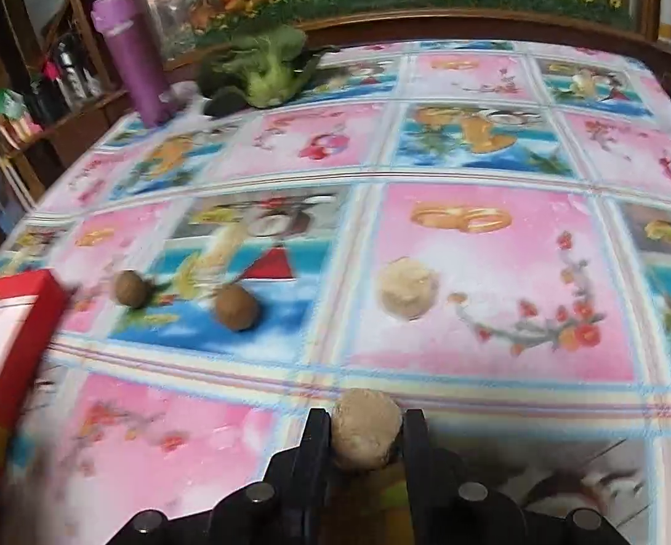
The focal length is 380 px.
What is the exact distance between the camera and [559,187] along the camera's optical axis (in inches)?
7.96

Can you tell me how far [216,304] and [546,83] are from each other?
1.299ft

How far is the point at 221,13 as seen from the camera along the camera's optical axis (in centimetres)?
108.0

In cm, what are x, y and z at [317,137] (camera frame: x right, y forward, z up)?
(-1.6, 30.1, 11.2)

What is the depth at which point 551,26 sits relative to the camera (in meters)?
0.843

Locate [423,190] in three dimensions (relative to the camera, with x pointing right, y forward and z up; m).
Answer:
(0.051, 0.219, 0.050)

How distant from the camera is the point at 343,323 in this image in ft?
0.533

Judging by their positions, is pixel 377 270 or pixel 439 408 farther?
pixel 377 270

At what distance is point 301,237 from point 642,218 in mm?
206

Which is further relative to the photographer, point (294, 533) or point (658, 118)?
point (658, 118)

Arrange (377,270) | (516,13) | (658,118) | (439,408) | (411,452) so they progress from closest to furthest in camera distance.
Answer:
(411,452)
(439,408)
(377,270)
(658,118)
(516,13)

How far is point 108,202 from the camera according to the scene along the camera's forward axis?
1.071 feet

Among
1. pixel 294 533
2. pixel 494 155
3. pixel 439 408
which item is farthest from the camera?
pixel 494 155

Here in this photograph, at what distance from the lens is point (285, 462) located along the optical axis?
0.286 feet

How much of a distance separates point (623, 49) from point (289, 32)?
114.3 cm

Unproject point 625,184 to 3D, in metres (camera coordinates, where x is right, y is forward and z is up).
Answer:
(0.192, 0.197, 0.067)

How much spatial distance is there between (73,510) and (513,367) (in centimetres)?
20.5

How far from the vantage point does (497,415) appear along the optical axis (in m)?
0.119

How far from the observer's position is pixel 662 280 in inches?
5.54

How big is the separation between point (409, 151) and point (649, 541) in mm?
262

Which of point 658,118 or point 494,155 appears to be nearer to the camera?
point 494,155

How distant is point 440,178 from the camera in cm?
22.5

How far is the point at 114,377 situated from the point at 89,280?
10.8 centimetres
